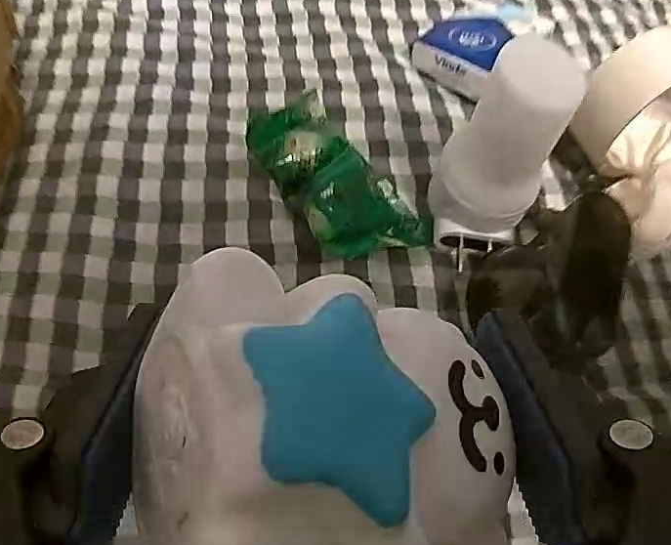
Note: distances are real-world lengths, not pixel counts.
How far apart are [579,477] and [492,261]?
164mm

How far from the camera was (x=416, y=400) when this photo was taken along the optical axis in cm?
7.5

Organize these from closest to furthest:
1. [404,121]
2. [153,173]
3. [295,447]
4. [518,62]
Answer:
[295,447], [518,62], [153,173], [404,121]

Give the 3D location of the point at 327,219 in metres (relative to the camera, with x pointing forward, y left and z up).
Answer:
(0.221, 0.003, 0.019)

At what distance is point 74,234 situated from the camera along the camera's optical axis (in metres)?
0.23

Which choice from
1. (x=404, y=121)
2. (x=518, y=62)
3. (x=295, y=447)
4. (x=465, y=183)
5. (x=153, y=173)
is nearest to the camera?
(x=295, y=447)

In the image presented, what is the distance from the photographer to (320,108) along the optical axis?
284 mm

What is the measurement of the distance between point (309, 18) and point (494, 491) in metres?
0.30

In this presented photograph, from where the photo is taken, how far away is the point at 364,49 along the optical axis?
1.017ft

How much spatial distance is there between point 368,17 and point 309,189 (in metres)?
0.16

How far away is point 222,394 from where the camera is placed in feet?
0.23

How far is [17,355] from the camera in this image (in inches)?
7.82

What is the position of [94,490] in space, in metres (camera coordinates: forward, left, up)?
(0.073, 0.032, -0.030)

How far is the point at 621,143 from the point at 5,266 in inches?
10.48

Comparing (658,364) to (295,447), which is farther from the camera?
(658,364)

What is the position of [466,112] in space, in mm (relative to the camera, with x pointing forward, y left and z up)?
(300, -69, 82)

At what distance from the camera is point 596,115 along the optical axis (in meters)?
0.25

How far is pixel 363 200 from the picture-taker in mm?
227

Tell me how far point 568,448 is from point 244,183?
20.2 centimetres

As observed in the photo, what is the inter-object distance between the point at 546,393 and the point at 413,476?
28mm

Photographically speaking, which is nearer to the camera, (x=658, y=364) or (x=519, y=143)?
(x=519, y=143)

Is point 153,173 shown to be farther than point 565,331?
Yes

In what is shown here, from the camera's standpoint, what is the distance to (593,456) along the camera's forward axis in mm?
78
